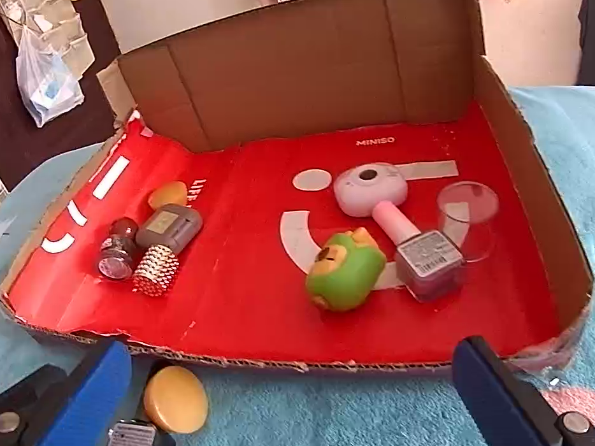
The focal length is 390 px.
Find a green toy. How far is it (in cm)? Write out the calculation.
Position in the image: (343, 275)
Edges: (324, 308), (367, 231)
Size in pixels = sqrt((367 - 324)^2 + (308 - 231)^2) = 88 px
Real size: about 4.9 cm
Depth = focal length * real size / size in pixels = 390 * 4.9 / 88 = 21.7 cm
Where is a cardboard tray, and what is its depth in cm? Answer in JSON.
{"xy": [332, 83], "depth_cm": 34.3}
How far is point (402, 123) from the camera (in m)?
0.355
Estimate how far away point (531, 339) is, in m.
0.166
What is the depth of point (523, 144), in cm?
19.2
